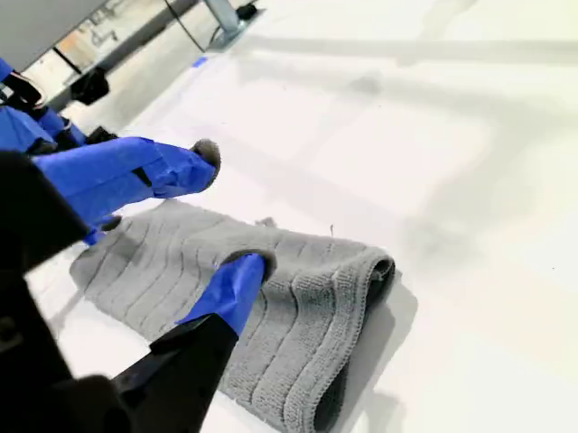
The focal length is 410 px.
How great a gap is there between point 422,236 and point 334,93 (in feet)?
0.586

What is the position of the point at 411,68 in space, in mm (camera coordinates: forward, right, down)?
(308, 89, -111)

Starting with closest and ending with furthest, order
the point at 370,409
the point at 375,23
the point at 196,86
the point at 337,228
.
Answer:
the point at 370,409, the point at 337,228, the point at 375,23, the point at 196,86

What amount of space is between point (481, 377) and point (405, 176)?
0.123 m

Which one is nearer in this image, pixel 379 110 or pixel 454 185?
pixel 454 185

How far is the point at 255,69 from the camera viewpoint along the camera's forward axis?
18.64 inches

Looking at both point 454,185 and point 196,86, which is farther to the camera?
point 196,86

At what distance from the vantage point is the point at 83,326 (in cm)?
34.9

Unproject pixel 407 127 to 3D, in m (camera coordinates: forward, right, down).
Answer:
(0.271, 0.077, -0.059)

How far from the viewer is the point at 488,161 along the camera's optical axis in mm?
218

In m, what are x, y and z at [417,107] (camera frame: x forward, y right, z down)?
(0.277, 0.085, -0.073)

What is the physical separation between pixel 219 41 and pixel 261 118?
0.274 metres

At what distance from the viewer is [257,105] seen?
16.36 inches

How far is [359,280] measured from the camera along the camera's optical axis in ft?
0.593

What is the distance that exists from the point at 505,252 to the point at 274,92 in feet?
0.953

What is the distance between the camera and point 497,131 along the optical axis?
0.746 feet

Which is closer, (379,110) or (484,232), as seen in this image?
(484,232)

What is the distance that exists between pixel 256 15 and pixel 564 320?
1.834ft

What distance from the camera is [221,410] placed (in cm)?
22.3

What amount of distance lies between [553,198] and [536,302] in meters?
0.052

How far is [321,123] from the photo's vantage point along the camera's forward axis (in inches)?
13.10

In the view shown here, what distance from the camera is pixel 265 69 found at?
45.9cm

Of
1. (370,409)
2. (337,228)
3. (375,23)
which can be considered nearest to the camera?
(370,409)
